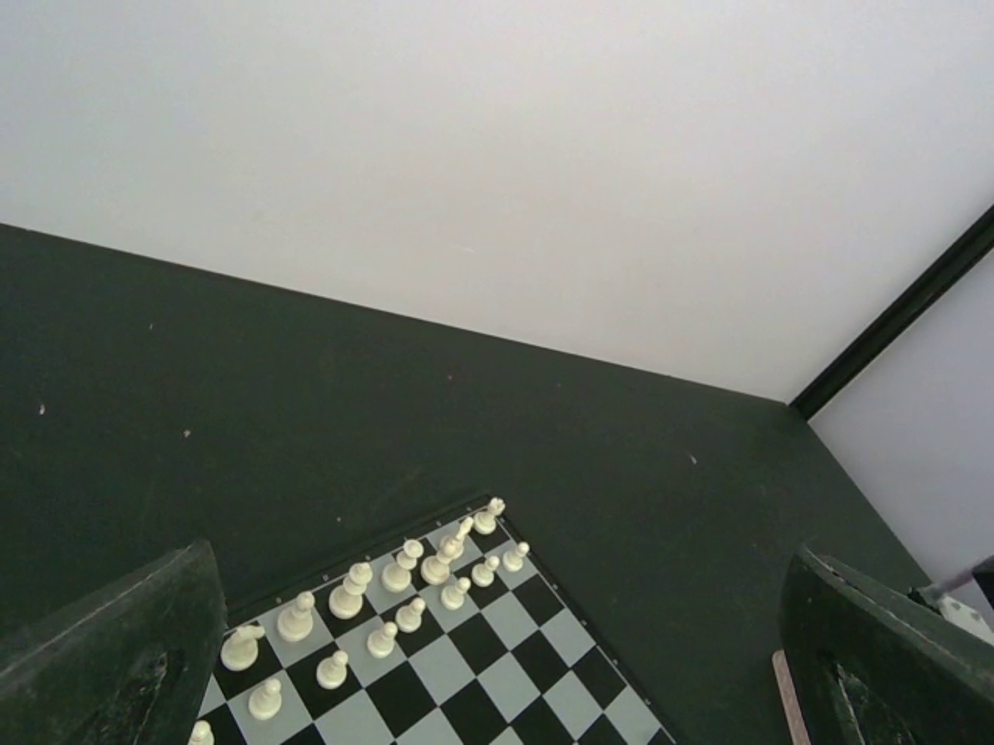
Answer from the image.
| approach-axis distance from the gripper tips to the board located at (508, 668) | 19.2 cm. |
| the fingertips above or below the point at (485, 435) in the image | Below. |
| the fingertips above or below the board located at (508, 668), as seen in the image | Above. |
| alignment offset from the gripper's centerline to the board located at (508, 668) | Right: 0.3 cm, down: 25.7 cm. |
